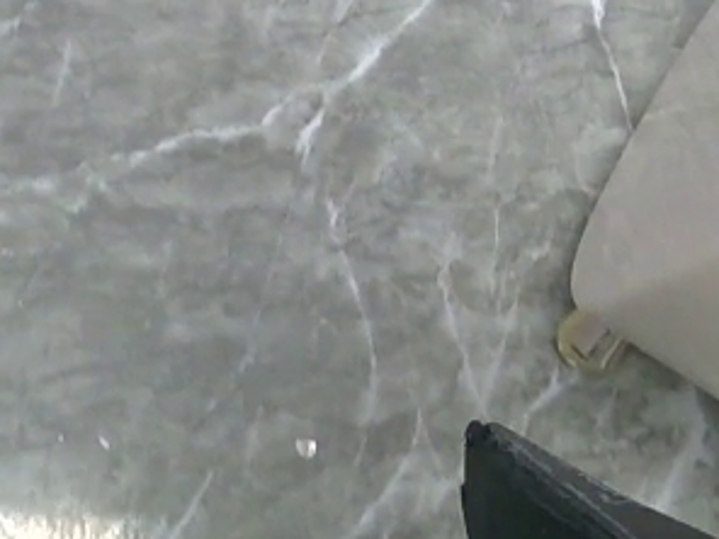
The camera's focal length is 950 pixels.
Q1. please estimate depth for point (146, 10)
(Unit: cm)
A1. 36.7 cm

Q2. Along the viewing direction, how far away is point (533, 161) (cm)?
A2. 38.7 cm

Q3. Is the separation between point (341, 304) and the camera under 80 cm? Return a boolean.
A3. true

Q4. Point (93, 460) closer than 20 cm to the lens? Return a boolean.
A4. false

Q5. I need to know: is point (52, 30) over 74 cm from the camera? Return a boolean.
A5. false

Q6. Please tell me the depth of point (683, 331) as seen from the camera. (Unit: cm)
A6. 25.7 cm

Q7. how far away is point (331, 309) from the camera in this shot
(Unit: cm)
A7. 34.5 cm

